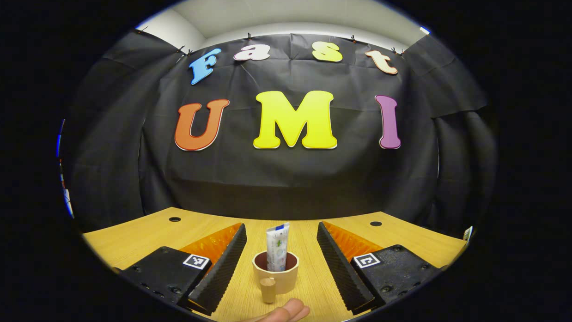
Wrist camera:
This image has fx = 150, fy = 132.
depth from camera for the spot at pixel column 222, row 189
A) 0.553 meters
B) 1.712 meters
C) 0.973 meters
A) 0.553 meters

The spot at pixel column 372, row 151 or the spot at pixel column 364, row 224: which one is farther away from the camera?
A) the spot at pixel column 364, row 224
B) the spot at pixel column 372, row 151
B) the spot at pixel column 372, row 151

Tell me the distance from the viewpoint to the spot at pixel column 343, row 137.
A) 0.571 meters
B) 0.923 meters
A) 0.571 meters

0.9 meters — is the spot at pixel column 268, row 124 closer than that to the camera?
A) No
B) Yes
B) Yes

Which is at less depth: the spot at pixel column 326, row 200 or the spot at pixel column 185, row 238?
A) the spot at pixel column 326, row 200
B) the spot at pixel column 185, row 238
B) the spot at pixel column 185, row 238

